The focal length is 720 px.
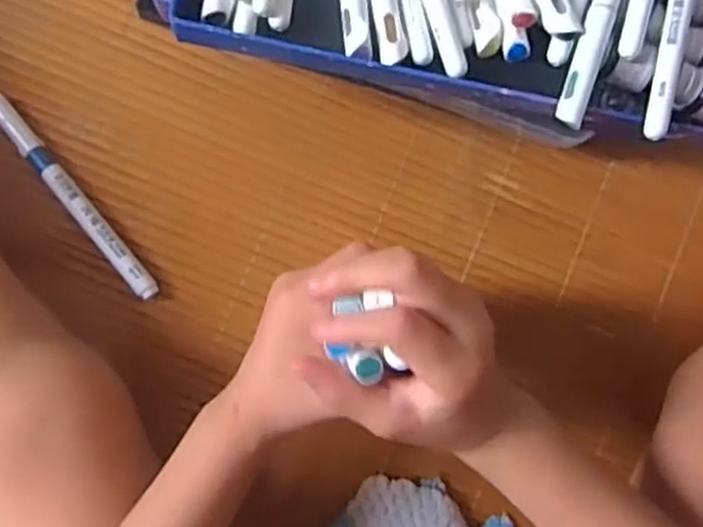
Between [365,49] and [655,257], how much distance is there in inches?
8.93

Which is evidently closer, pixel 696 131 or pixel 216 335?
pixel 696 131

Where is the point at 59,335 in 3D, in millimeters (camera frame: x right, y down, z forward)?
(-143, 37, 353)

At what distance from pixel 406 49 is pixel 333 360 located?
15.6cm

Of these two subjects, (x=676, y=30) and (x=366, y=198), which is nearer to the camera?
(x=676, y=30)

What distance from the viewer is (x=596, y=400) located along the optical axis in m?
0.43

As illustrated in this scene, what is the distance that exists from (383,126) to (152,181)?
0.14 metres

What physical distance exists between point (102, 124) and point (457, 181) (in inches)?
8.23

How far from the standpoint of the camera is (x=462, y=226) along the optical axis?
43.3 centimetres

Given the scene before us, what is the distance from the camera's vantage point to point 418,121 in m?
0.44

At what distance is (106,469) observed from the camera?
13.29 inches

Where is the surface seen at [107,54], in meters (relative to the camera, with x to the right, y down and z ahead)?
(-0.140, -0.119, 0.432)

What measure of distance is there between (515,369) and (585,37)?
7.56 inches

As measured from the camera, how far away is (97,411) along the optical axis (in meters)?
0.34

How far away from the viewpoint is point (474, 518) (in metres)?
0.41

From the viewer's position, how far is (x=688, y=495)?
339mm

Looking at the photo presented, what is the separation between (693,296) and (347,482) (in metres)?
0.24

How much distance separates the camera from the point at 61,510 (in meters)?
0.33

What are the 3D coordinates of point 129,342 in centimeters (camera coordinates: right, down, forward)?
(-12.7, 4.7, 41.1)

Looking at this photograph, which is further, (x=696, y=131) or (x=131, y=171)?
(x=131, y=171)

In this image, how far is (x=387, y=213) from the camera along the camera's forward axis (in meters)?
0.43
